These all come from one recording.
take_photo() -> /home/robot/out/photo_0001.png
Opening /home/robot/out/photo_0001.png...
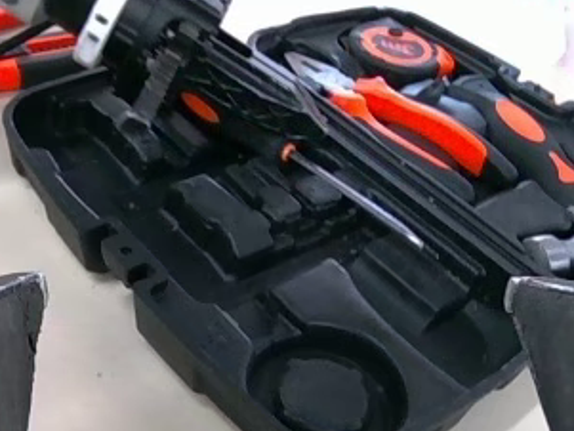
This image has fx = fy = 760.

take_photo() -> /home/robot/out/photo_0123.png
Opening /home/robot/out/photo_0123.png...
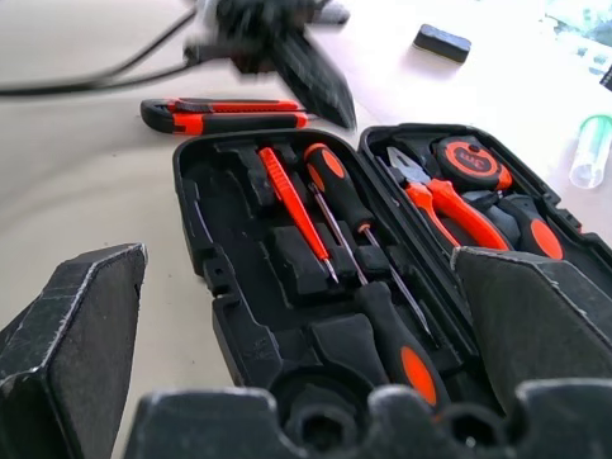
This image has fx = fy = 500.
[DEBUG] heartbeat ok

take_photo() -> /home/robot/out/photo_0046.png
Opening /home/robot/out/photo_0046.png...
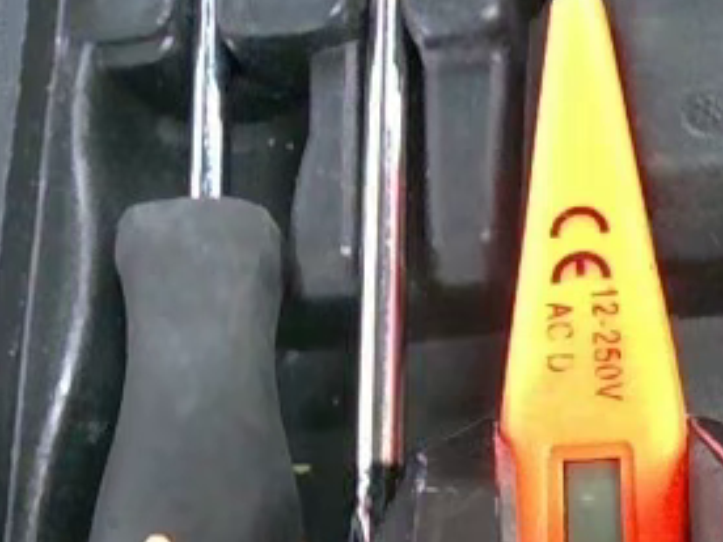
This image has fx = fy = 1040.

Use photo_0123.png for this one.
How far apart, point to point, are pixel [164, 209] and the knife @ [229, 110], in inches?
Around 4.6 inches
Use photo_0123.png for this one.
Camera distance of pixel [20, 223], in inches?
Around 11.4 inches
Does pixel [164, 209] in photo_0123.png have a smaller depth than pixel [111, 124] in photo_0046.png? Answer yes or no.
No
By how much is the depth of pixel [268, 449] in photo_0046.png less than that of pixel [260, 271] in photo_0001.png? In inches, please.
8.4 inches
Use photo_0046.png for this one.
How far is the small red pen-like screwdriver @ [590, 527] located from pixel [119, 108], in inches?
Around 3.0 inches
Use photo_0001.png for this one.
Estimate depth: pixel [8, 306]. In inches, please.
Around 3.4 inches
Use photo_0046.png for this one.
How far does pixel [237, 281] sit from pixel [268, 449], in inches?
Around 0.7 inches
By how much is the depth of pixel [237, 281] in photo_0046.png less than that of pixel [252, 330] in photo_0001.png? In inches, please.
6.7 inches
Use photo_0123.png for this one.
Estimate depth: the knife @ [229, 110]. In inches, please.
Around 15.9 inches
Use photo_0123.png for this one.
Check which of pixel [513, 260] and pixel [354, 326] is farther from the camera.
Pixel [354, 326]
